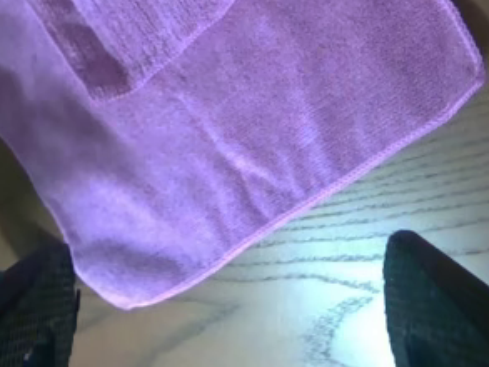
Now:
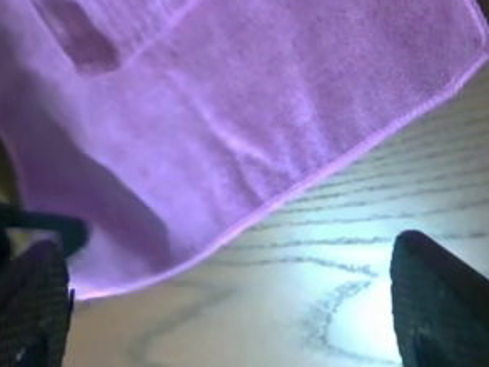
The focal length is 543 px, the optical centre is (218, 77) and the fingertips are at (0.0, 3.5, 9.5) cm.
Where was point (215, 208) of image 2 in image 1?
[221, 226]
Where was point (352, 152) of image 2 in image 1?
[354, 173]
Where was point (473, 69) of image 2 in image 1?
[466, 95]
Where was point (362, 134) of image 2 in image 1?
[363, 155]
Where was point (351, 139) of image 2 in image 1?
[352, 160]
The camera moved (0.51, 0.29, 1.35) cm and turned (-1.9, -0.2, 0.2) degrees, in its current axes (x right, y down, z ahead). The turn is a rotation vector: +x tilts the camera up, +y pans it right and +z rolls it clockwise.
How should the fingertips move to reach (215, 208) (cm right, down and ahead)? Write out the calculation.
Same point in image 1: (221, 226)
Lens distortion: small
Without the rotation = (221, 226) rotated by (1.9, 0.2, -0.2) degrees = (223, 207)
Shift in x = 223 − 215 = 8 px, too small to triangulate
Depth by eye ≈ 30.7 cm
Right of the camera = (x − centre x) × depth / focal length = (215 − 218) × 30.7 / 543 = -0.2 cm
Down from the camera = (y − centre y) × depth / focal length = (208 − 77) × 30.7 / 543 = 7.4 cm
From the fingertips = (right, down, depth) − fingertips = (-0.2, 7.4, 30.7) − (0.0, 3.5, 9.5) = (-0.2, 3.9, 21.2) cm
Between the fingers? no
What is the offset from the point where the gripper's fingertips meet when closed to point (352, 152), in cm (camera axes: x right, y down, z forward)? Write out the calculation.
Same point in image 1: (354, 173)
Lens distortion: small
Without the rotation = (354, 173) rotated by (1.9, 0.2, -0.2) degrees = (356, 154)
Shift in x = 356 − 352 = 4 px, too small to triangulate
Depth by eye ≈ 25.9 cm
Right of the camera = (x − centre x) × depth / focal length = (352 − 218) × 25.9 / 543 = 6.4 cm
Down from the camera = (y − centre y) × depth / focal length = (152 − 77) × 25.9 / 543 = 3.6 cm
From the fingertips = (right, down, depth) − fingertips = (6.4, 3.6, 25.9) − (0.0, 3.5, 9.5) = (6.4, 0.1, 16.4) cm
Between the fingers? no
